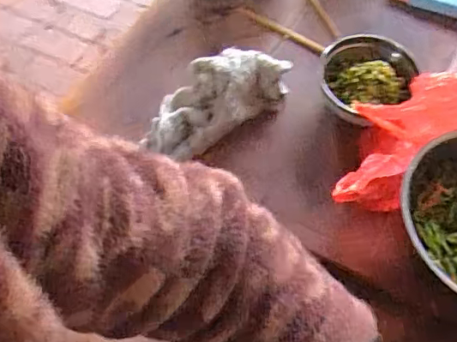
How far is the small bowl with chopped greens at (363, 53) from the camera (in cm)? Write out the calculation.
Edges: (333, 111), (401, 44)
Real size ~ 14.2 cm
Apparent size = sqrt((401 - 333)**2 + (111 - 44)**2) = 95 px
Focal length ~ 510 px
Distance from the camera = focal length * real size / apparent size = 510 * 14.2 / 95 = 76.2 cm
